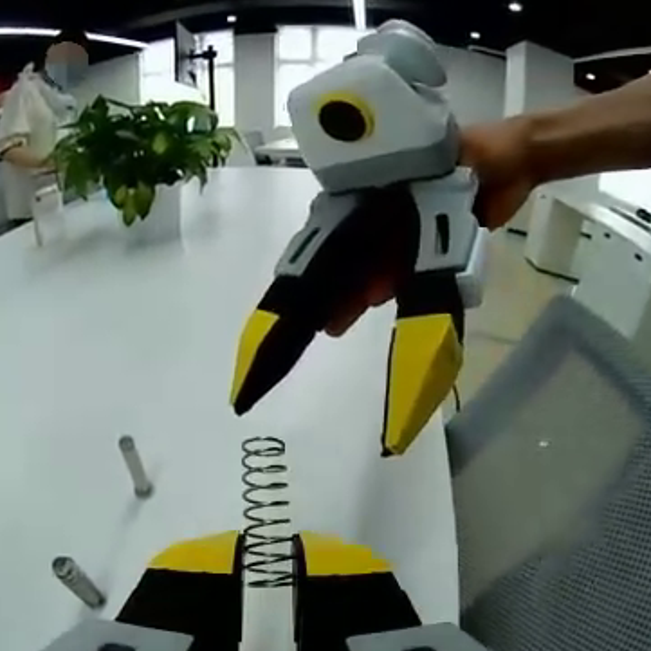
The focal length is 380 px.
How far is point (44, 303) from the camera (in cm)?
54.1
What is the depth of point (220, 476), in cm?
29.1
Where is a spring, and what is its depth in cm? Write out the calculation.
Position in the image: (269, 502)
Endpoints: (242, 512), (291, 512)
Size in pixels = 291 - 242 = 49 px
Actual size ≈ 3.6 cm
Distance from the camera = focal length · actual size / size in pixels = 380 · 3.6 / 49 = 27.9 cm
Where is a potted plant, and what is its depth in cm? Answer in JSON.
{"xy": [134, 143], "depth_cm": 58.8}
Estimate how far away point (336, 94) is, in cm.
13.7
